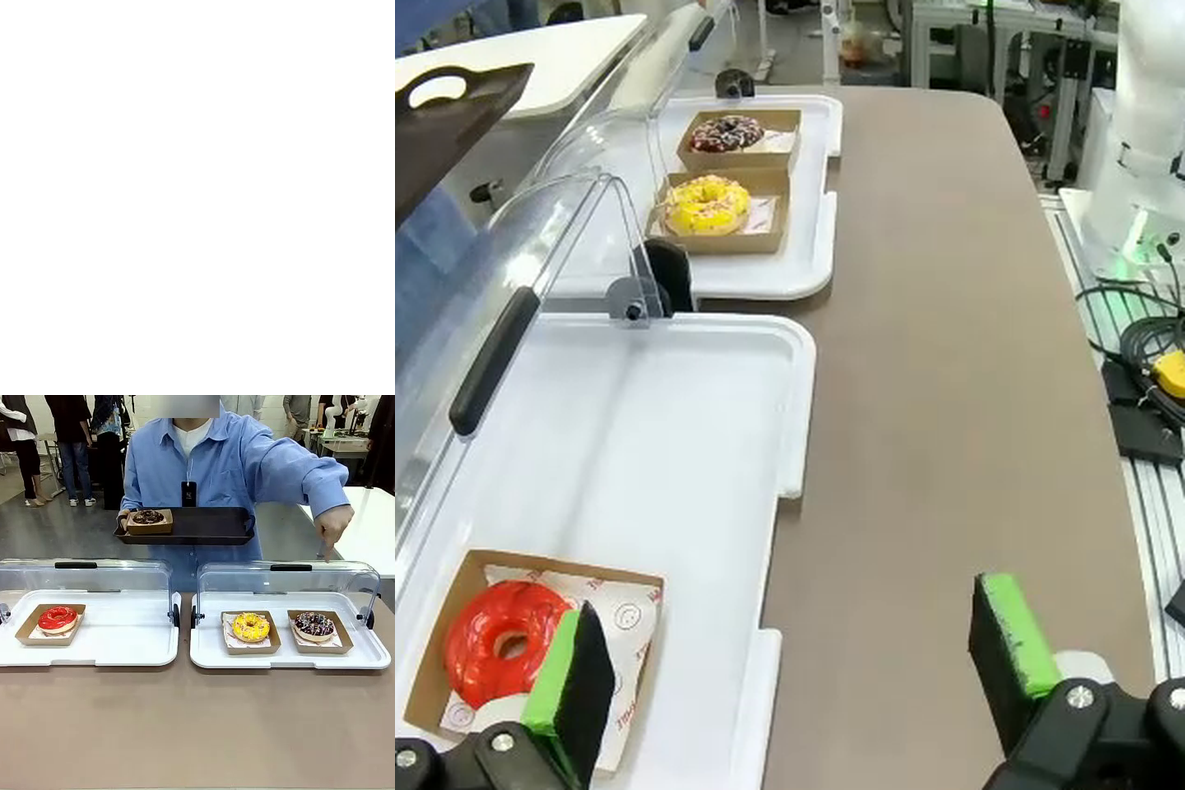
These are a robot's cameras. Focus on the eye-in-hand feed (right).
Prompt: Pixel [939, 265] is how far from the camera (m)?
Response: 0.712

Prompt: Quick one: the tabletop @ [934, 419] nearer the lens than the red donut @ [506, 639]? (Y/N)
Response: N

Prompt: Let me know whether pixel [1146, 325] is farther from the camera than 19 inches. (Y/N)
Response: Y

